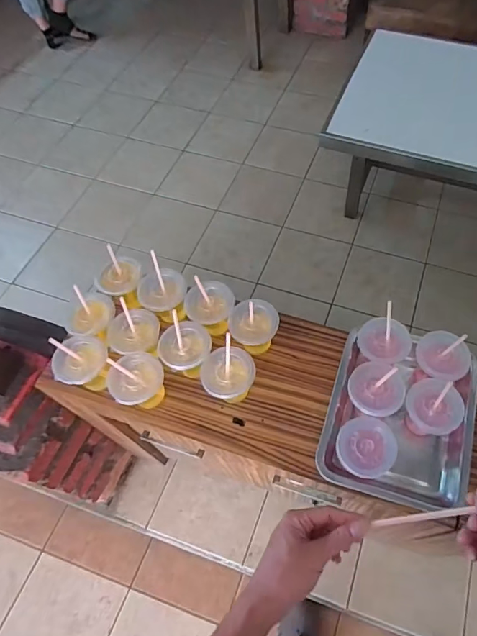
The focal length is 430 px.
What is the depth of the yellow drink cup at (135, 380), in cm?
76.6
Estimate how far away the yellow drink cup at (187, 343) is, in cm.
76.4
